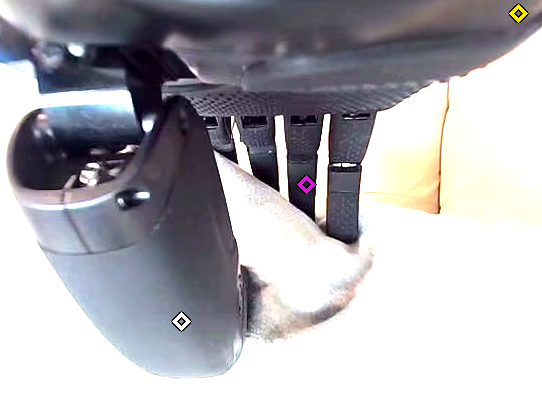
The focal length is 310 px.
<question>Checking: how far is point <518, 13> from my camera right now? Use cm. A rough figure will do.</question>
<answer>approximately 5 cm</answer>
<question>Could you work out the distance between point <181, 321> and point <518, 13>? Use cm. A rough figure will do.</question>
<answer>approximately 8 cm</answer>
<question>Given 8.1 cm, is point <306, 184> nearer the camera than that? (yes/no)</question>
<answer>no</answer>
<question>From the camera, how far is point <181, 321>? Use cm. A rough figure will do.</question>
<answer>approximately 7 cm</answer>
